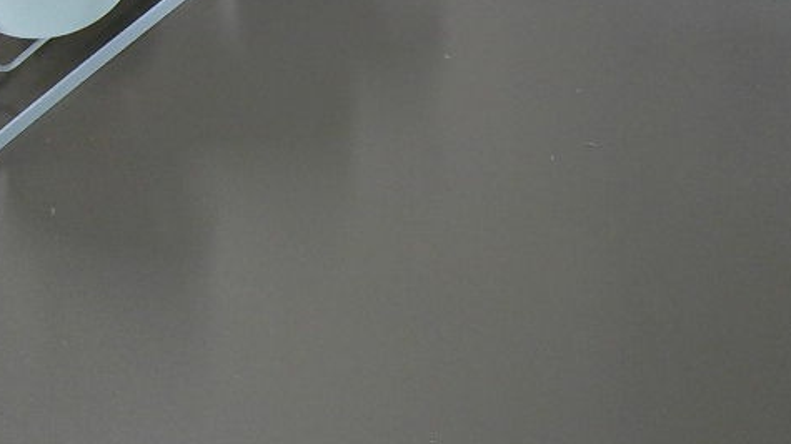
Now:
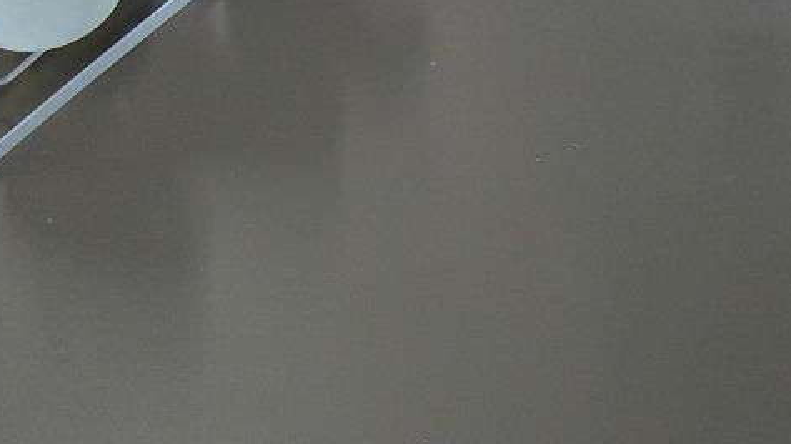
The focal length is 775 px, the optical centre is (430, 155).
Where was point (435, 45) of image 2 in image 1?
[450, 38]
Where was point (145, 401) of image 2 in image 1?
[149, 396]
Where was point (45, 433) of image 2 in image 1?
[47, 426]
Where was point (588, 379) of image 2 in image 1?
[600, 382]
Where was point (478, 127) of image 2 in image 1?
[493, 123]
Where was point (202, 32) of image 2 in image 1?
[211, 20]
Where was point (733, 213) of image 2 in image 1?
[751, 216]
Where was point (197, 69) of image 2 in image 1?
[206, 58]
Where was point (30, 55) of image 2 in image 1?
[36, 42]
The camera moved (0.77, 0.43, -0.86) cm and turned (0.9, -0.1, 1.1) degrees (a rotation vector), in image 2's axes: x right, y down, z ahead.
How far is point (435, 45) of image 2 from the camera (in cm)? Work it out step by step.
Match in image 1: (450, 38)
Lens distortion: small
With the camera's turn undone = (450, 38) rotated by (-0.9, 0.1, -1.1) degrees = (449, 50)
Disparity in x = 449 - 435 = 14 px
Pixels from centre = 449 - 430 = 19 px
Depth = (focal length · move right - pixels from centre · move ahead) / disparity = (775 · 0.77 - 19 · (-0.86)) / 14 = (596.75 - (-16.34)) / 14 = 613.09 / 14 = 43.8 cm
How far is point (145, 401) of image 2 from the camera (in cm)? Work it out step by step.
Match in image 1: (149, 396)
Lens distortion: small
With the camera's turn undone = (149, 396) rotated by (-0.9, 0.1, -1.1) degrees = (154, 415)
Disparity in y = 415 - 401 = 14 px
Pixels from centre = 415 - 155 = 260 px
Depth = (focal length · move down - pixels from centre · move ahead) / disparity = (775 · 0.43 - 260 · (-0.86)) / 14 = (333.25 - (-223.6)) / 14 = 556.85 / 14 = 39.8 cm
